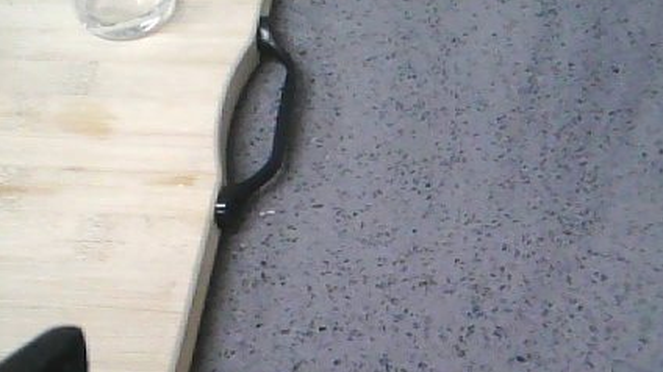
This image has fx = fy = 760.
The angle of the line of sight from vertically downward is 36 deg.
